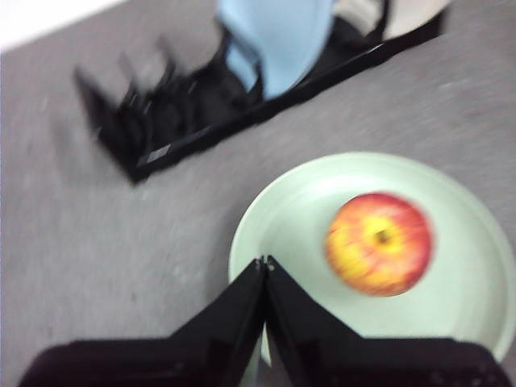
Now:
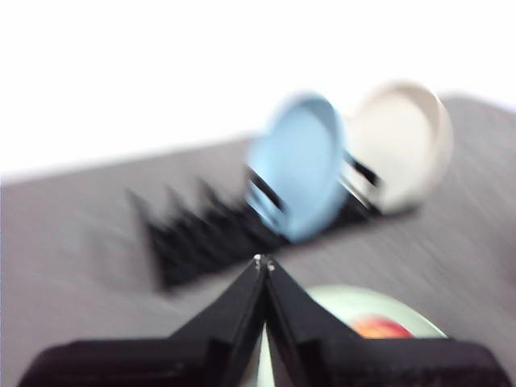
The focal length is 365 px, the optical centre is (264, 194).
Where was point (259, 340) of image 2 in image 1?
on the gripper
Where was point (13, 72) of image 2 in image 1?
out of view
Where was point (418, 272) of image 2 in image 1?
[448, 118]
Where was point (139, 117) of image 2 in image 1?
out of view
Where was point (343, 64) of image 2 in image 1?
out of view
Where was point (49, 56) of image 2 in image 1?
out of view
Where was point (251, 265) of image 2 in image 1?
on the gripper
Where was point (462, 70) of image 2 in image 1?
out of view
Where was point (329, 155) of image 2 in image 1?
out of view
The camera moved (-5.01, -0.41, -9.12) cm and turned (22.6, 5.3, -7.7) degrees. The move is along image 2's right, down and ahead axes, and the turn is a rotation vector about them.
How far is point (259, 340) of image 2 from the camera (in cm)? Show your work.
In image 1: it moves with the camera, so can't triangulate
Depth by eye: about 11.4 cm
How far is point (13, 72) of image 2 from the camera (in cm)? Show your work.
In image 1: out of view, so can't triangulate
Depth by eye: about 62.4 cm
